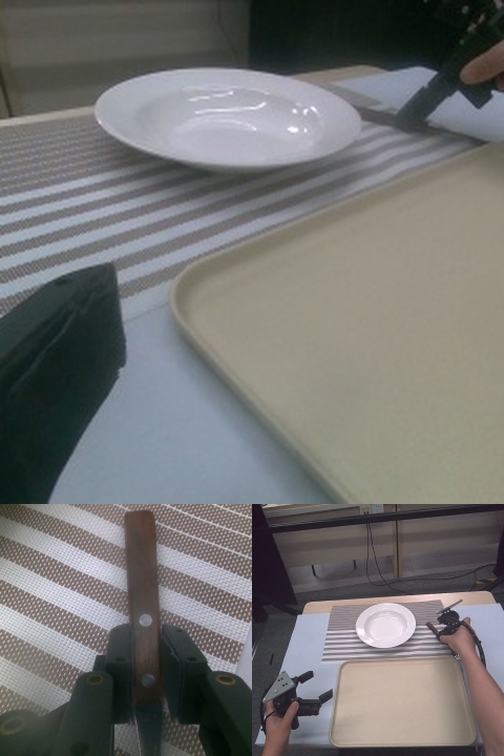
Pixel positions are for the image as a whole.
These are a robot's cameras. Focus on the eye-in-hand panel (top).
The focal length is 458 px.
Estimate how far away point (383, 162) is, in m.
0.401
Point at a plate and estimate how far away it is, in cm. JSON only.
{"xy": [225, 116], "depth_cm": 42.9}
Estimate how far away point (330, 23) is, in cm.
126.9
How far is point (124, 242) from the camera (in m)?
0.271
